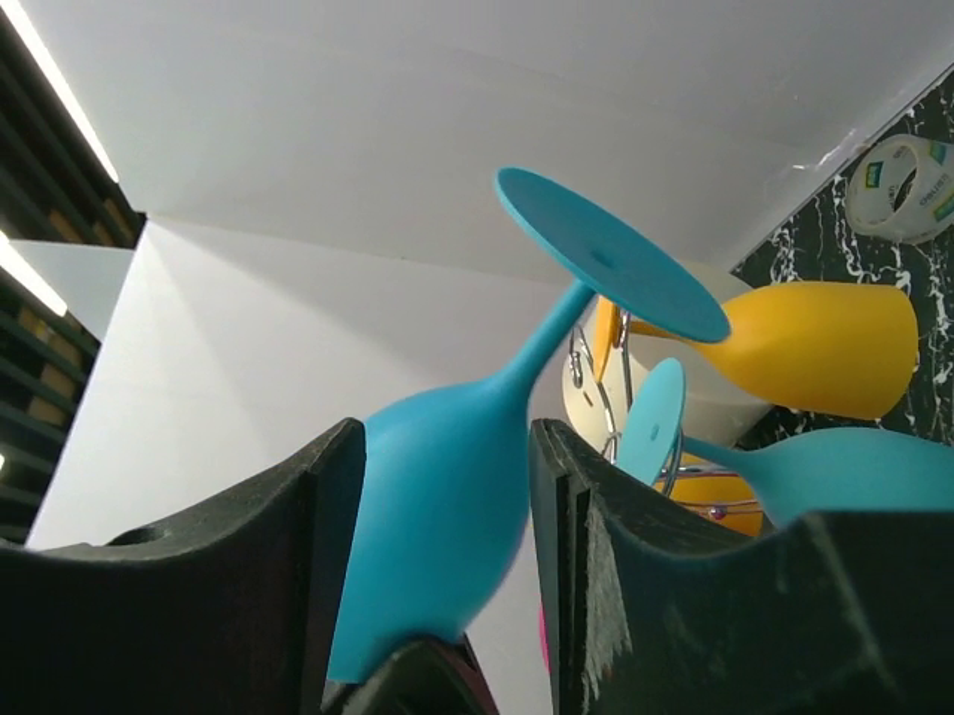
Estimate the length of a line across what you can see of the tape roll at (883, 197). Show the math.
Actual size ~ 9.7 cm
Edge pixels: (899, 136), (899, 242)
Size in pixels = 242 - 136 = 106 px
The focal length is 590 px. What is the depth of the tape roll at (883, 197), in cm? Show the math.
Depth = focal length * actual size / size in pixels = 590 * 9.7 / 106 = 54.0 cm
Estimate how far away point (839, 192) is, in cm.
67.8
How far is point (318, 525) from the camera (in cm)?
10.0
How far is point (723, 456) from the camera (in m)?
0.283
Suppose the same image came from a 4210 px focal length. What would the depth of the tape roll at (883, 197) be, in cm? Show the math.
Depth = focal length * actual size / size in pixels = 4210 * 9.7 / 106 = 385.3 cm
